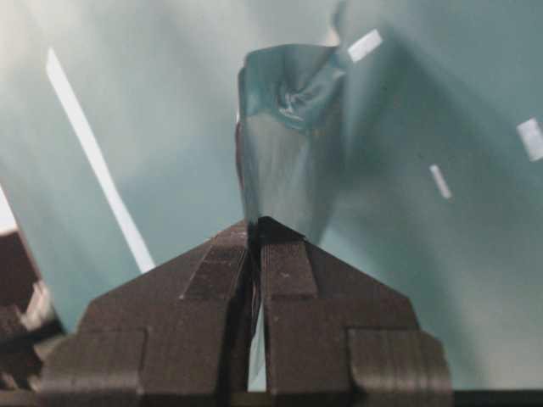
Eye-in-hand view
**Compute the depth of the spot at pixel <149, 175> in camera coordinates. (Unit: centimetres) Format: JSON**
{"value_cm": 37.4}

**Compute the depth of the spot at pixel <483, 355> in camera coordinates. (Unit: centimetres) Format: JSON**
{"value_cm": 29.0}

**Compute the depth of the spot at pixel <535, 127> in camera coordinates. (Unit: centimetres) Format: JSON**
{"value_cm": 25.7}

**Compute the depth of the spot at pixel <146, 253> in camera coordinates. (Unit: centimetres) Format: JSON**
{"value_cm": 38.7}

